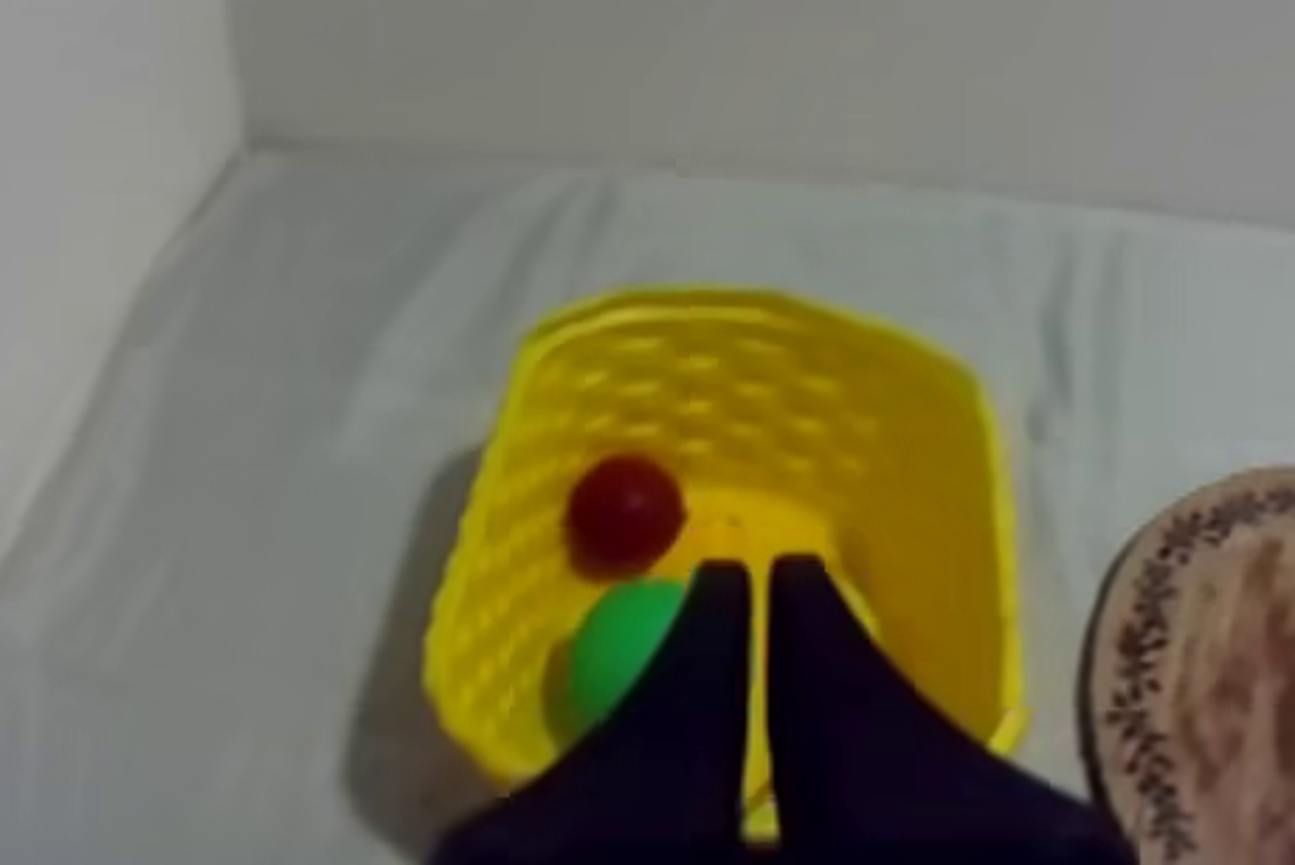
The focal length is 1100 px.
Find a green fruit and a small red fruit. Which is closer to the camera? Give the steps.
Green fruit: pixel (632, 615), depth: about 39.0 cm
Small red fruit: pixel (626, 494), depth: about 44.3 cm
Comparison: 39.0 < 44.3
Answer: green fruit
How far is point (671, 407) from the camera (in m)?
0.479
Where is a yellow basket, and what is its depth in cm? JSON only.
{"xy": [809, 418], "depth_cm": 47.9}
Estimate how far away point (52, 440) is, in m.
0.498
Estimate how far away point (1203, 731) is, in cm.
41.7
